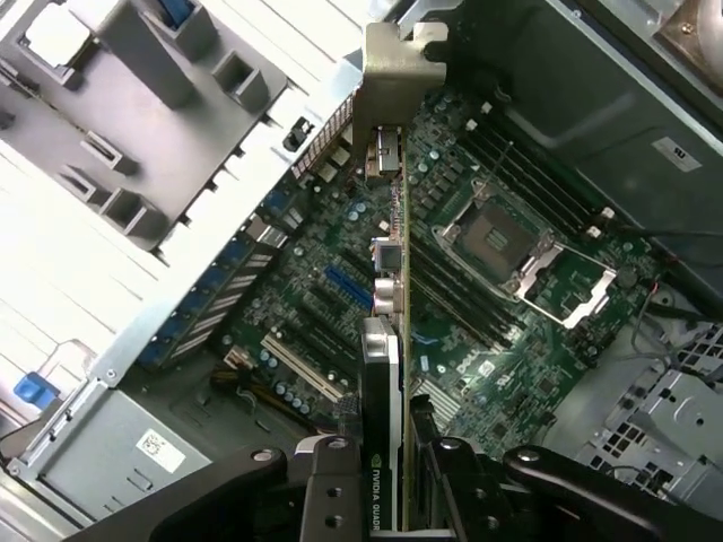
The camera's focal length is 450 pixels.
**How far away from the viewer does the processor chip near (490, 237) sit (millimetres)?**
about 400 millimetres

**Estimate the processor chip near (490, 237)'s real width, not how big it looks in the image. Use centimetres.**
about 4.7 centimetres

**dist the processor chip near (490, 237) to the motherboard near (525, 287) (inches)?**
about 2.1 inches

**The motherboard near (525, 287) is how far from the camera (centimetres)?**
about 39.1 centimetres

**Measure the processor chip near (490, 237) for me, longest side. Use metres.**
about 0.067 metres

